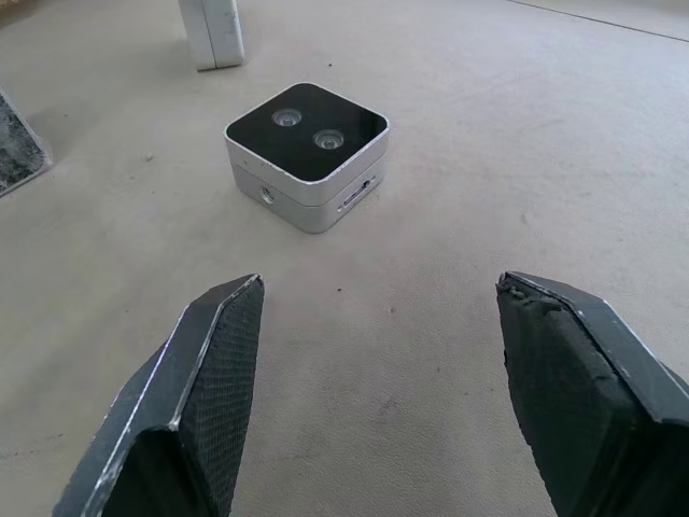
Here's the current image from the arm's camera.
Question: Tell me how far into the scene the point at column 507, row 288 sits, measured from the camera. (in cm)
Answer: Depth: 10.0 cm.

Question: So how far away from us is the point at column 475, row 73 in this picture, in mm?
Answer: Maybe 196 mm.

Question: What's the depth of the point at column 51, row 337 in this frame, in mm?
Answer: 113 mm.

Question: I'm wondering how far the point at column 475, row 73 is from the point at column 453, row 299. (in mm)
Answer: It's about 128 mm.

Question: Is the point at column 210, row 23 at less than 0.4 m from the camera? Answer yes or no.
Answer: yes

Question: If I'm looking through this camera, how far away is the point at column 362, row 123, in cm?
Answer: About 13.7 cm from the camera.

